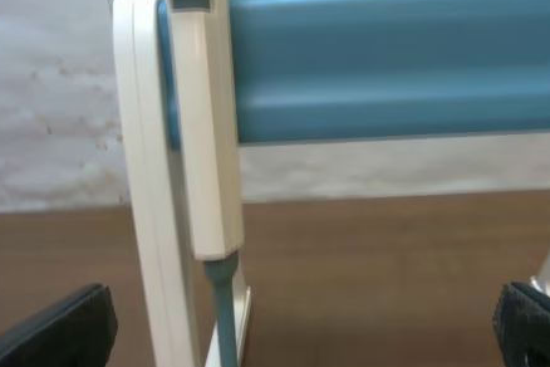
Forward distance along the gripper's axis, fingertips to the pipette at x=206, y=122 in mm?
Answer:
around 89 millimetres
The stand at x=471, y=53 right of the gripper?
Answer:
yes
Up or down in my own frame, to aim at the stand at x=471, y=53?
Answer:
up
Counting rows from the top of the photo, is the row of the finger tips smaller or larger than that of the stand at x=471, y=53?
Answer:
larger
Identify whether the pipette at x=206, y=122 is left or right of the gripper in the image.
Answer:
left
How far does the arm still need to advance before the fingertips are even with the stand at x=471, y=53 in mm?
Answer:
around 118 millimetres
